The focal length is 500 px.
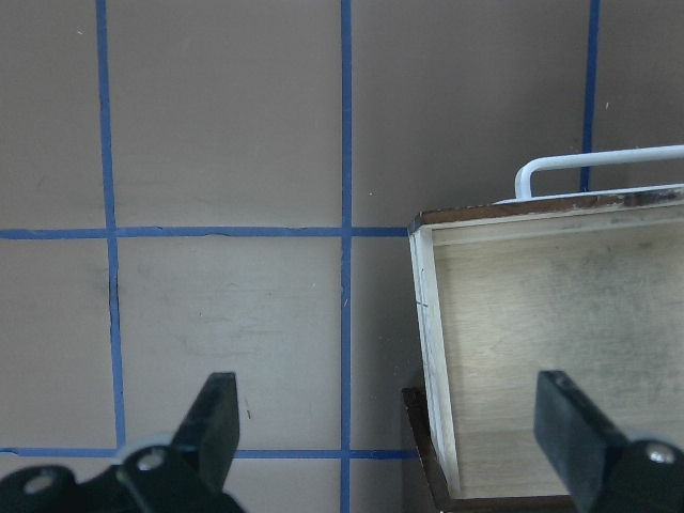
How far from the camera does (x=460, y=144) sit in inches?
19.65

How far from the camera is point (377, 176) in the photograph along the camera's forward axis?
0.502m

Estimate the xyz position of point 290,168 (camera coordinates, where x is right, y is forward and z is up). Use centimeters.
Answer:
(-5.5, 50.1, 9.1)

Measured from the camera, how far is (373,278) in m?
0.510

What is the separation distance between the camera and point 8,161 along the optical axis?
501 mm

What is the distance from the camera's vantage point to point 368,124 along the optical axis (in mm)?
497

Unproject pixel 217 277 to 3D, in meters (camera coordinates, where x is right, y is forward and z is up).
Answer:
(-0.131, 0.510, -0.020)

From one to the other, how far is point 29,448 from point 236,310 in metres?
0.269

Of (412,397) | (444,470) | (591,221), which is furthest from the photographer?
(412,397)

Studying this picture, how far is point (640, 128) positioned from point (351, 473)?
0.463m

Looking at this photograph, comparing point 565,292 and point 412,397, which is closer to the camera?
point 565,292

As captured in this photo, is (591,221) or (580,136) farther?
(580,136)

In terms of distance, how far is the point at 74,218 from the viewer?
0.505 meters

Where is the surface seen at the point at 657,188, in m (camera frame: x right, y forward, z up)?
(0.225, 0.356, 0.050)

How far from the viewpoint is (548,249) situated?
0.400 meters

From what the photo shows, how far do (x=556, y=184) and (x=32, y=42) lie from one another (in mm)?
544

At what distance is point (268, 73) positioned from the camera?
0.494 meters

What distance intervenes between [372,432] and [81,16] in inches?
20.24

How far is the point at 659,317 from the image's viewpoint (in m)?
0.399

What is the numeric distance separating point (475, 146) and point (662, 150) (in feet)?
0.558

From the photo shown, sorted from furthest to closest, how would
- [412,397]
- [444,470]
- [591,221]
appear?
[412,397] → [591,221] → [444,470]

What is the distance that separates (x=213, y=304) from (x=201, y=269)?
3.7 cm

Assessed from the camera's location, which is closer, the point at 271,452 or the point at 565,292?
the point at 565,292
